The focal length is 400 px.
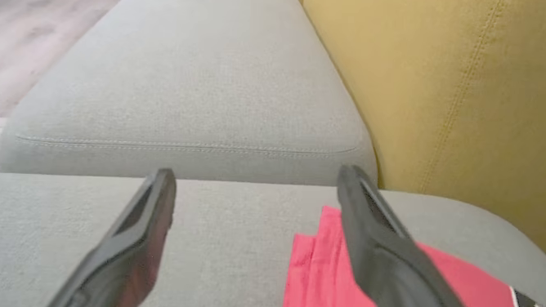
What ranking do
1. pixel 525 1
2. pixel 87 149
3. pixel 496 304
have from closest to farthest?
pixel 496 304 → pixel 525 1 → pixel 87 149

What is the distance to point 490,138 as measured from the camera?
48.8 centimetres

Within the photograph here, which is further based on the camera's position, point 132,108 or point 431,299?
point 132,108

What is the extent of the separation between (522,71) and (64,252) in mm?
481

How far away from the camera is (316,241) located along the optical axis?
10.49 inches

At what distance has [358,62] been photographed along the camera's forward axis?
29.84 inches

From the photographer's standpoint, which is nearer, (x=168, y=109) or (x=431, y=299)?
(x=431, y=299)

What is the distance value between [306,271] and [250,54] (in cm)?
57.0

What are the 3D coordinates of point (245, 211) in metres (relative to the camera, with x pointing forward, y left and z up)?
(0.381, 0.026, -0.055)

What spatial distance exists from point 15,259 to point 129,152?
0.805 ft

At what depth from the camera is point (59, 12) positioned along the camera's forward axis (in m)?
2.035

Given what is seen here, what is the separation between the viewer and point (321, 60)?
80.4cm

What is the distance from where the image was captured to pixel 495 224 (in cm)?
44.4

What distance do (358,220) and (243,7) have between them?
101.9 centimetres

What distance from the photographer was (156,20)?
2.823 ft

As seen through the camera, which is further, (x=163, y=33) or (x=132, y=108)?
(x=163, y=33)

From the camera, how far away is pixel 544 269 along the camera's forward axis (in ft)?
1.294

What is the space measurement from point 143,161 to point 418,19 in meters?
0.410

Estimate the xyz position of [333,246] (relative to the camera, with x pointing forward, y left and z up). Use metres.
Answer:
(0.261, -0.038, -0.060)

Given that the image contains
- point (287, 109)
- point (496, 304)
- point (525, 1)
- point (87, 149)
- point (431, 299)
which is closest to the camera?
point (431, 299)

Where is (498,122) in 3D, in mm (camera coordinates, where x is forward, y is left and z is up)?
(476, -260, 36)

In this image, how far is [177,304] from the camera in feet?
0.917

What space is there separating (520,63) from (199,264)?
15.37 inches
